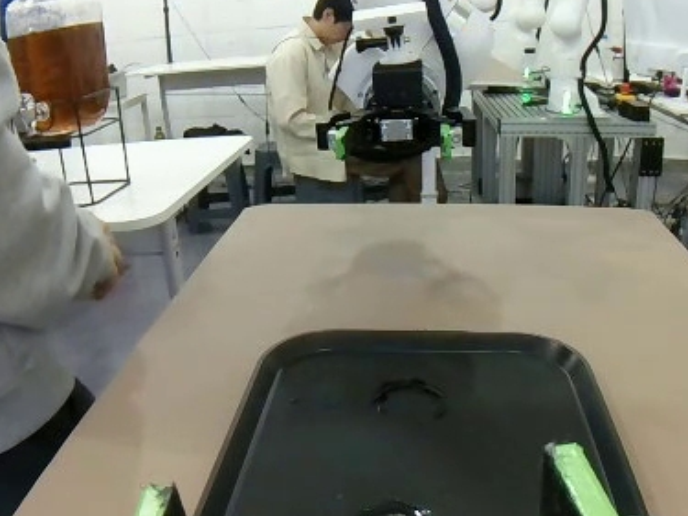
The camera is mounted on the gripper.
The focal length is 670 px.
Please report the distance between the lens and the surface at x=285, y=127. I need it in metres. around 2.43 m
how far is it the surface at x=37, y=448 to the surface at x=677, y=215
I need it in metres. around 2.73 m
Is it the surface at x=619, y=246 or the surface at x=543, y=43 that's closer to the camera? the surface at x=619, y=246
Judge whether the surface at x=37, y=448 lies more than 0.33 m away from the camera. Answer yes or no. yes
Of the surface at x=44, y=235 and the surface at x=677, y=215, which is a longer way from the camera? the surface at x=677, y=215
Compute the depth of the surface at x=310, y=8 in camera coordinates. I need it in metres. around 3.62 m
Report the point-to-point distance between the surface at x=619, y=246 and the surface at x=285, y=127. I need it in metres. around 1.81 m
Length of the straight line joining the surface at x=310, y=8 and the surface at x=44, y=235? I need it in metres. around 3.46 m
